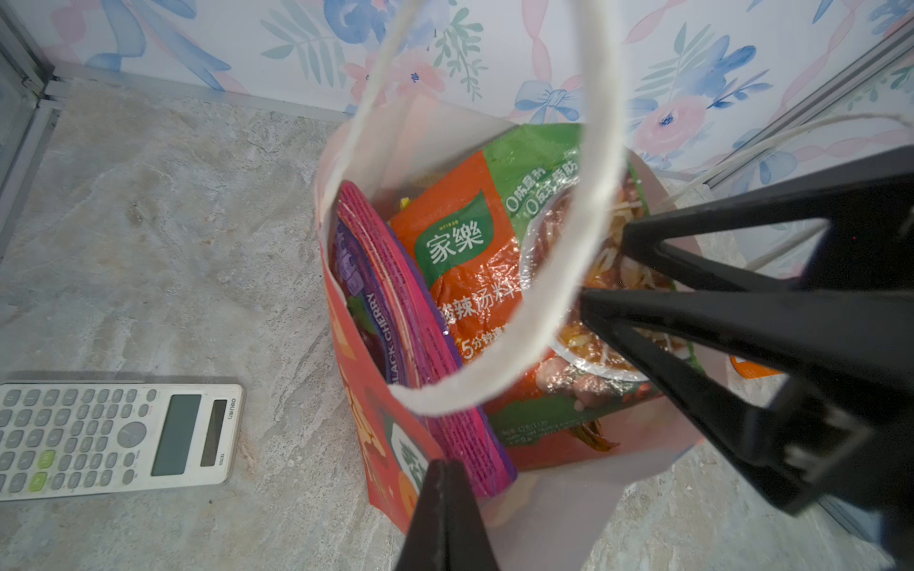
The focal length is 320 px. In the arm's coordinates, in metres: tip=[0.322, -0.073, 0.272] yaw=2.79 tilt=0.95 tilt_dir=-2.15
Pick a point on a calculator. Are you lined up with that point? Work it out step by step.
Calculator: at (87, 437)
Where the gripper would land if lowered straight down: (408, 471)
Offset right in the image ≈ -0.221 m
Offset up in the image ≈ 0.022 m
Image right, in the arm's axes = (cos(yaw), sin(yaw)) = (cos(2.79), sin(2.79)) = (-0.939, 0.344)
Image up, in the arm's axes = (-sin(yaw), cos(yaw)) = (-0.344, -0.939)
Move = offset right × image right + offset up × image up = -0.221 × (-0.939, 0.344) + 0.022 × (-0.344, -0.939) = (0.200, -0.097) m
New position = tip + move = (0.322, -0.073) + (0.200, -0.097) = (0.522, -0.170) m
Length of the move = √(0.200² + (-0.097)²) = 0.222 m
Lined up (within 0.02 m)? 0.222 ≥ 0.02, so no
